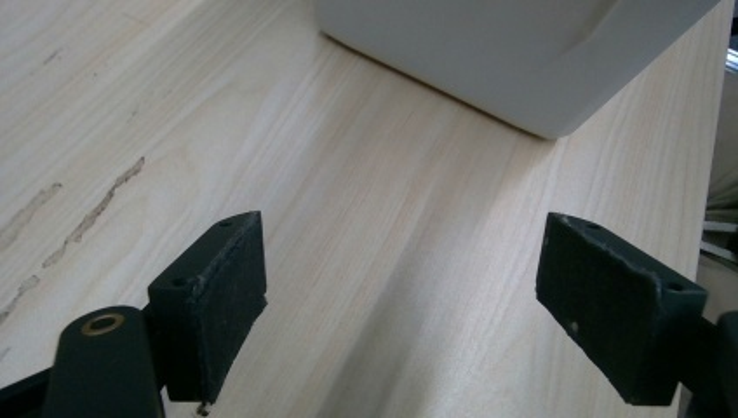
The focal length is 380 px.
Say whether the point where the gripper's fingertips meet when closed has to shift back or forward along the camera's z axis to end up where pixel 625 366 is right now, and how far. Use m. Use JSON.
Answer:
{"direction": "back", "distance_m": 0.042}

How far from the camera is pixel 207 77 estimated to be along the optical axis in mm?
203

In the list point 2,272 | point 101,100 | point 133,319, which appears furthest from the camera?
point 101,100

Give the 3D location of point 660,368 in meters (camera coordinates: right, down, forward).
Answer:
(0.053, 0.029, 0.068)

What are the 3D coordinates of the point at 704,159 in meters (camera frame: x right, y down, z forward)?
(0.196, -0.029, 0.220)

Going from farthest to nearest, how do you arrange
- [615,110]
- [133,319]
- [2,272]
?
[615,110] → [2,272] → [133,319]

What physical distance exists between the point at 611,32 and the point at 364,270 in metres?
0.135

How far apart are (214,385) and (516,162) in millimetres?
179

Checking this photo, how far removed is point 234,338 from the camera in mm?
79

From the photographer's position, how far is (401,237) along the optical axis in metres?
0.179

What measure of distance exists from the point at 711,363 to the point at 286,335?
0.443ft

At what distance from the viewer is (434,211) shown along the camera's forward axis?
0.186 metres

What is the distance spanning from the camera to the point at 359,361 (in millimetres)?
157

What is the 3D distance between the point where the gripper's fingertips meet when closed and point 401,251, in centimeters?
6.5

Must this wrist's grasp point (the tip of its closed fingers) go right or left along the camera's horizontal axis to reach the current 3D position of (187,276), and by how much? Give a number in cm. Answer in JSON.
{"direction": "left", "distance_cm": 4.3}

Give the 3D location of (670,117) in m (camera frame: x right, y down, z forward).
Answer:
(0.185, -0.056, 0.229)

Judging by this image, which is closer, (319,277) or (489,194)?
(319,277)

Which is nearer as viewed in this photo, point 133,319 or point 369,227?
point 133,319

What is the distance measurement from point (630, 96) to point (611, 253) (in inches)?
8.20

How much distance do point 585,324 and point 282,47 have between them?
0.202m

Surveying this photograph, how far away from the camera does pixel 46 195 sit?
6.69 inches

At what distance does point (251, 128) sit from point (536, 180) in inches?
5.95

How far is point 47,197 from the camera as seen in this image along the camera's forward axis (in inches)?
6.68

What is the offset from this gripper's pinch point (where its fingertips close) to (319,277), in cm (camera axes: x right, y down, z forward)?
(-3.2, 2.3, 5.5)

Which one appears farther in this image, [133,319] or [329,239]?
[329,239]

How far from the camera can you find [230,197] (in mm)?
178

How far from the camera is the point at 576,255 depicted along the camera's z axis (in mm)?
86
